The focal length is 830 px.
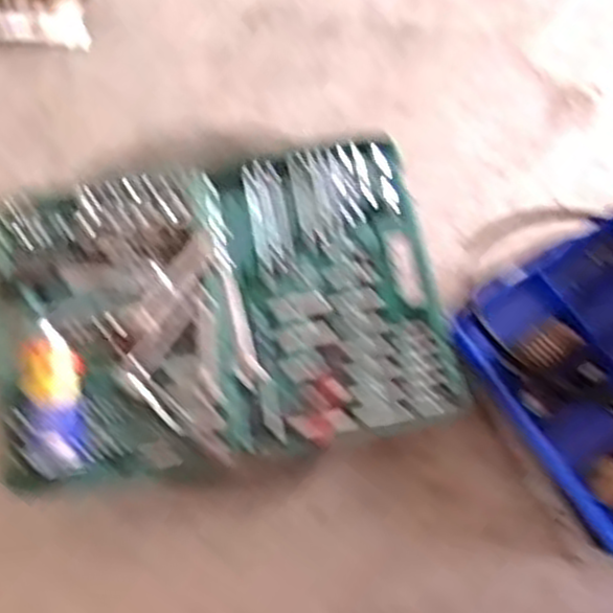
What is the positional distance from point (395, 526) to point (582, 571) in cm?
29.4

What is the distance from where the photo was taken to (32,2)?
1640 mm

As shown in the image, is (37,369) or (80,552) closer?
(37,369)

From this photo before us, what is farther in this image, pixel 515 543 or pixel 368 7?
pixel 368 7

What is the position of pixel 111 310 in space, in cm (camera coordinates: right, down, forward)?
(-28.1, 0.5, 120.0)

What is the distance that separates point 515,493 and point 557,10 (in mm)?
960

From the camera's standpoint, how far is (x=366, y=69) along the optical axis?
1.642 m

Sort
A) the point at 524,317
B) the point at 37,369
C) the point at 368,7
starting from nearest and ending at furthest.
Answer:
the point at 37,369 → the point at 524,317 → the point at 368,7

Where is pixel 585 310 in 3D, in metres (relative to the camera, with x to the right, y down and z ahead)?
(0.470, 0.006, 1.403)

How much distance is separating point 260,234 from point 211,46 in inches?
26.12

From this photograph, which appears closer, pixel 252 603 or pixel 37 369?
pixel 37 369

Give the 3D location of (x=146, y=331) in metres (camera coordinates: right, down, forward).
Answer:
(-0.228, 0.035, 1.188)

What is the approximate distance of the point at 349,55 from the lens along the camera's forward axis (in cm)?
164.8

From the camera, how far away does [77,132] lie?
1.545 metres

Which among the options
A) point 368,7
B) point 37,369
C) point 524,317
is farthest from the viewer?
point 368,7

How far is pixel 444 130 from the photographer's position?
5.066 ft

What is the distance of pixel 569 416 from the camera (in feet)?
4.106

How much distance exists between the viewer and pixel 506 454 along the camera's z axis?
1333 mm

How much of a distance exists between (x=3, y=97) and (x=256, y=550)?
96.6 centimetres

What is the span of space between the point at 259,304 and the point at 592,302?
57.3 cm

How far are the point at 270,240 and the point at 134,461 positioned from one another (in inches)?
14.82

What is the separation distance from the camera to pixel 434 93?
1586mm

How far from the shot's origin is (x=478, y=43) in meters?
1.634
